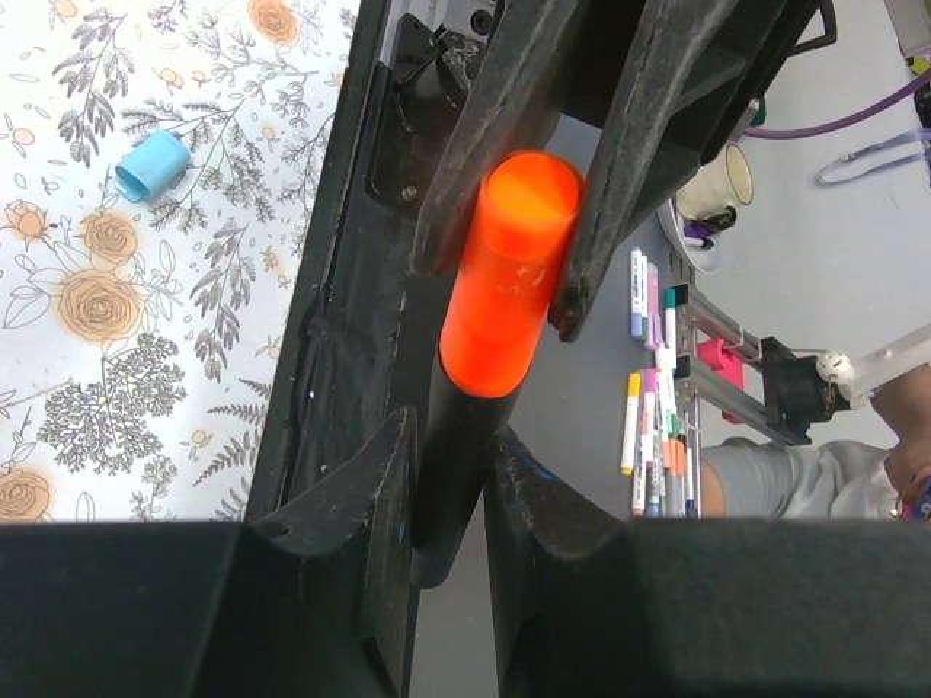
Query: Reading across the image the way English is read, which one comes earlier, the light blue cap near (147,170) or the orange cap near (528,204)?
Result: The light blue cap.
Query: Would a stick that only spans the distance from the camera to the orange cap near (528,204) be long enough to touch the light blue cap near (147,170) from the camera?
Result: No.
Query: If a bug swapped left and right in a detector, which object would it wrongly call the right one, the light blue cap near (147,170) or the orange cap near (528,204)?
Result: The light blue cap.
